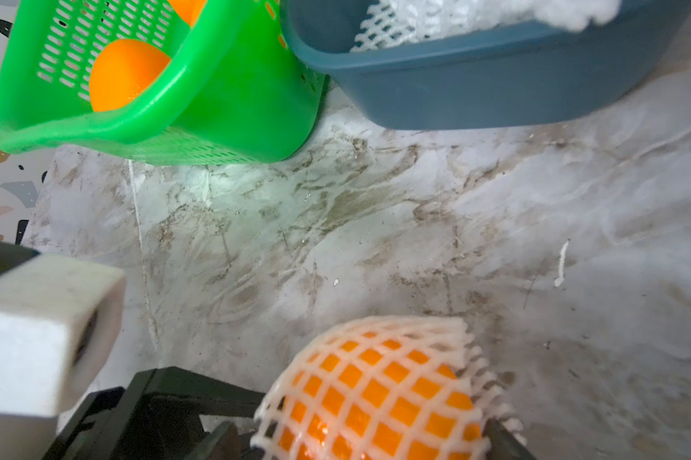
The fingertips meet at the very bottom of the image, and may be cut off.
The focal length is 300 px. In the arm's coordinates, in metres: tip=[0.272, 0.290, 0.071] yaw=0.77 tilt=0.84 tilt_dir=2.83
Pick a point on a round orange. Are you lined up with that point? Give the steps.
Round orange: at (131, 62)
Where the gripper would land, going straight down: (361, 437)
Offset right in the picture ≈ -0.178 m
Offset up in the picture ≈ 0.210 m
Picture right, in the arm's axes = (cos(yaw), sin(yaw)) = (cos(0.77), sin(0.77)) = (0.718, 0.696)
Picture up, in the arm's axes = (-sin(yaw), cos(yaw)) = (-0.696, 0.718)
Move = offset right × picture right + offset up × picture up = -0.178 × (0.718, 0.696) + 0.210 × (-0.696, 0.718) = (-0.274, 0.027) m
New position = tip + move = (0.272, 0.290) + (-0.274, 0.027) = (-0.002, 0.317) m
Distance to move = √((-0.274)² + 0.027²) = 0.275 m
Lined up (within 0.02 m)? 0.275 ≥ 0.02, so no
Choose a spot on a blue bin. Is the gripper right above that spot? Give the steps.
Blue bin: at (528, 73)
Where the gripper would land, going straight down: (361, 437)
Offset right in the picture ≈ 0.060 m
Offset up in the picture ≈ 0.114 m
Picture right, in the arm's axes = (cos(yaw), sin(yaw)) = (cos(0.77), sin(0.77)) = (0.718, 0.696)
Picture up, in the arm's axes = (-sin(yaw), cos(yaw)) = (-0.696, 0.718)
Move = offset right × picture right + offset up × picture up = 0.060 × (0.718, 0.696) + 0.114 × (-0.696, 0.718) = (-0.036, 0.124) m
New position = tip + move = (0.272, 0.290) + (-0.036, 0.124) = (0.236, 0.414) m
Distance to move = √((-0.036)² + 0.124²) = 0.129 m
Lined up (within 0.02 m)? 0.129 ≥ 0.02, so no
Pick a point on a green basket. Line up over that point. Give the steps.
Green basket: at (229, 105)
Where the gripper would land, going straight down: (361, 437)
Offset right in the picture ≈ -0.066 m
Offset up in the picture ≈ 0.132 m
Picture right, in the arm's axes = (cos(yaw), sin(yaw)) = (cos(0.77), sin(0.77)) = (0.718, 0.696)
Picture up, in the arm's axes = (-sin(yaw), cos(yaw)) = (-0.696, 0.718)
Move = offset right × picture right + offset up × picture up = -0.066 × (0.718, 0.696) + 0.132 × (-0.696, 0.718) = (-0.139, 0.049) m
New position = tip + move = (0.272, 0.290) + (-0.139, 0.049) = (0.133, 0.339) m
Distance to move = √((-0.139)² + 0.049²) = 0.147 m
Lined up before the move (within 0.02 m)? 0.147 ≥ 0.02, so no
